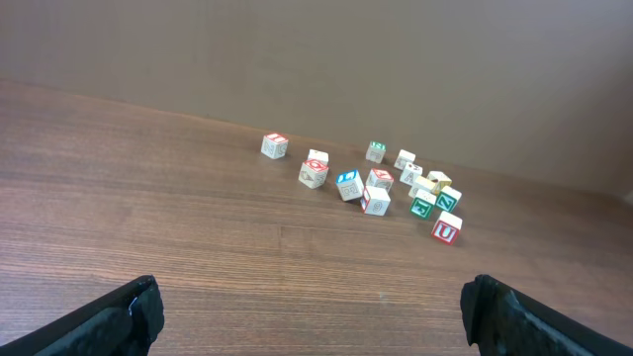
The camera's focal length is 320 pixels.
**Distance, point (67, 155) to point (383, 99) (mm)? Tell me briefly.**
A straight line from point (67, 155) to point (383, 99) would be 508 millimeters long.

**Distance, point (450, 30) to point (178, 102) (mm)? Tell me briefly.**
A straight line from point (450, 30) to point (178, 102) would be 499 millimeters long.

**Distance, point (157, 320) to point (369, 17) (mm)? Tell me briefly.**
A straight line from point (157, 320) to point (369, 17) would be 559 millimeters long.

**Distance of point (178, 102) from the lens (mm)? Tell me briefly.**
Point (178, 102) sits 568 millimeters from the camera.

